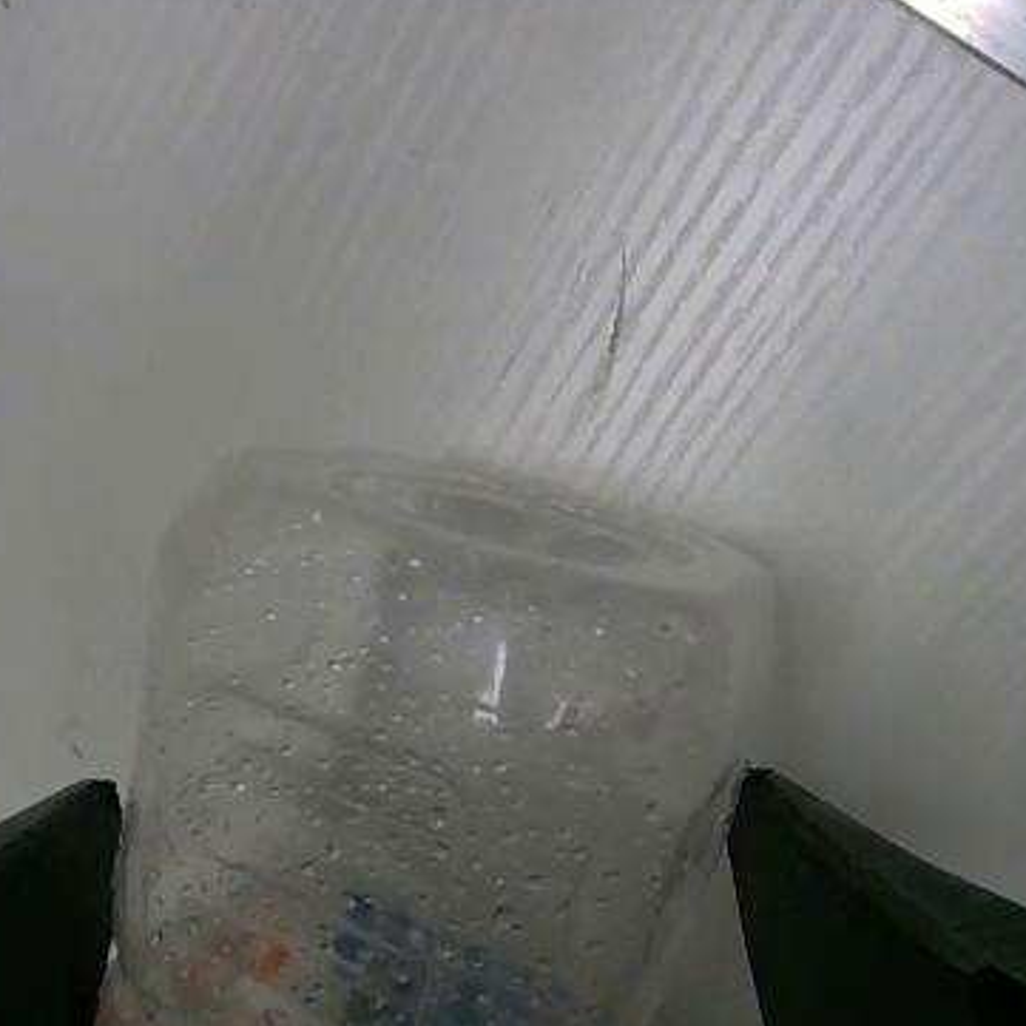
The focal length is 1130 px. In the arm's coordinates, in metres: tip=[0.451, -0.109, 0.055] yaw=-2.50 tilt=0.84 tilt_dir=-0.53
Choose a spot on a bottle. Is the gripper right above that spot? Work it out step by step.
Bottle: pixel (456, 703)
Going straight down, the gripper lands at: (427, 798)
Offset right in the picture ≈ 0.015 m
Offset up in the picture ≈ 0.017 m
Picture right, in the arm's axes = (cos(yaw), sin(yaw)) = (cos(-2.50), sin(-2.50)) = (-0.801, -0.598)
Picture up, in the arm's axes = (-sin(yaw), cos(yaw)) = (0.598, -0.801)
Move = offset right × picture right + offset up × picture up = 0.015 × (-0.801, -0.598) + 0.017 × (0.598, -0.801) = (-0.002, -0.023) m
Goal = tip + move = (0.451, -0.109) + (-0.002, -0.023) = (0.449, -0.132) m
Distance to move = √((-0.002)² + (-0.023)²) = 0.023 m
Lined up (within 0.02 m)? 0.023 ≥ 0.02, so no
